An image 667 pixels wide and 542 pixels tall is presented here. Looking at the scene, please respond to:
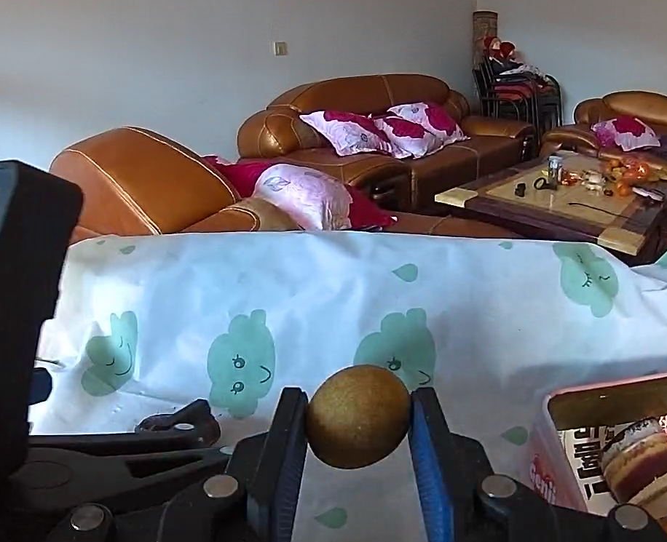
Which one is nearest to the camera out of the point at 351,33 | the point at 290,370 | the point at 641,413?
the point at 641,413

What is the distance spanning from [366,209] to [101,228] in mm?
840

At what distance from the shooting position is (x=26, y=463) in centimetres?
9.2

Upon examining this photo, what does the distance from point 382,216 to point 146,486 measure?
4.788ft

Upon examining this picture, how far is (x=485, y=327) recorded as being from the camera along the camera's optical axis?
0.751 feet

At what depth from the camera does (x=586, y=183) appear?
5.473 feet

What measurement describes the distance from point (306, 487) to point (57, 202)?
0.16 meters

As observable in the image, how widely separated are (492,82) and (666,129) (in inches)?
63.42

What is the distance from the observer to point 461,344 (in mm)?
230

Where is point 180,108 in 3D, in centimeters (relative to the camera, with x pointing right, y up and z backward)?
(-85.2, 90.3, -226.3)

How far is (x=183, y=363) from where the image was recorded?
0.26 m

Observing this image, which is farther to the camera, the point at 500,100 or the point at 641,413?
the point at 500,100

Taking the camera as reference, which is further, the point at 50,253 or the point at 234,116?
the point at 234,116

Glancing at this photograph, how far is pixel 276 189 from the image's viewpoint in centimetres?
130.3

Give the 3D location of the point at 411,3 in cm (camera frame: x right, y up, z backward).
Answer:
(63.2, 226.8, -325.1)

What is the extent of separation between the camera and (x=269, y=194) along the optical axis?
1311 mm

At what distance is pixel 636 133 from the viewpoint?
104.52 inches

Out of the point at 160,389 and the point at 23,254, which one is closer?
the point at 23,254

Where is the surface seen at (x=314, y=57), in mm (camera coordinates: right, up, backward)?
(-141, 1437, -2775)

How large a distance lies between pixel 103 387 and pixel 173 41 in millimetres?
2402

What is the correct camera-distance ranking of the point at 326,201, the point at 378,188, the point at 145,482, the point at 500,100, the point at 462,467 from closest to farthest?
the point at 462,467 < the point at 145,482 < the point at 326,201 < the point at 378,188 < the point at 500,100

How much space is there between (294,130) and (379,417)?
242.1 cm

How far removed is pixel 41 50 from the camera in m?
1.63
